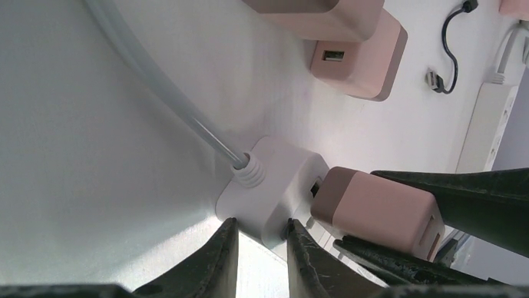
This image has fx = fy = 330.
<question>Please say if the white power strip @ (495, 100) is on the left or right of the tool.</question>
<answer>Right</answer>
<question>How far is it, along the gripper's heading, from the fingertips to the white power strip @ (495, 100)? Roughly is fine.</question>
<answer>~25 centimetres</answer>
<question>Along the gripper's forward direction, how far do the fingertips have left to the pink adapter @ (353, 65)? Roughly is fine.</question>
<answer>~6 centimetres</answer>
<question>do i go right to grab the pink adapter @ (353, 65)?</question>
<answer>Yes</answer>
